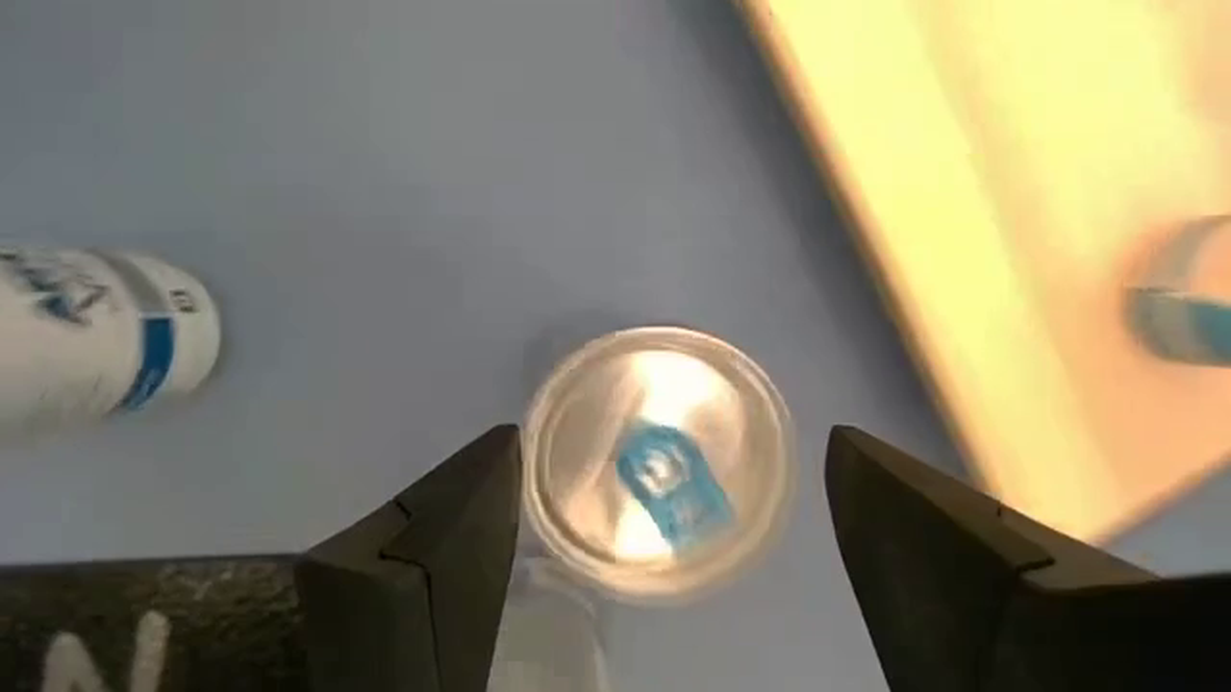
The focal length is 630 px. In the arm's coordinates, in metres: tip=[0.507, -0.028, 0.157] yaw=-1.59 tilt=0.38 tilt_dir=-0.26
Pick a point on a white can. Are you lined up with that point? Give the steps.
White can: pixel (108, 318)
Spot straight below the gripper: (614, 396)
Gap right in the picture ≈ -0.149 m
Gap up in the picture ≈ 0.028 m
Picture right, in the arm's axes = (cos(yaw), sin(yaw)) = (cos(-1.59), sin(-1.59)) = (-0.019, -1.000)
Picture up, in the arm's axes = (-sin(yaw), cos(yaw)) = (1.000, -0.019)
Move = gap right × picture right + gap up × picture up = -0.149 × (-0.019, -1.000) + 0.028 × (1.000, -0.019) = (0.031, 0.148) m
New position = tip + move = (0.507, -0.028) + (0.031, 0.148) = (0.538, 0.120) m
Length of the move = √(0.031² + 0.148²) = 0.151 m
Lined up (within 0.02 m)? 0.151 ≥ 0.02, so no
